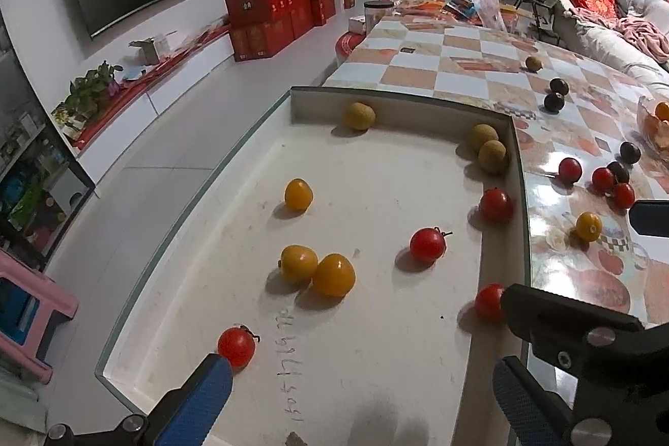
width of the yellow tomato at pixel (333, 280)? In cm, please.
about 2.1 centimeters
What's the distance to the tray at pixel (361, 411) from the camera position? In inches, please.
about 5.5 inches
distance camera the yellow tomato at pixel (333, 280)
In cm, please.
about 16.1 centimeters
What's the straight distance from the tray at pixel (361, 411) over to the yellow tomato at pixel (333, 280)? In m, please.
about 0.068 meters
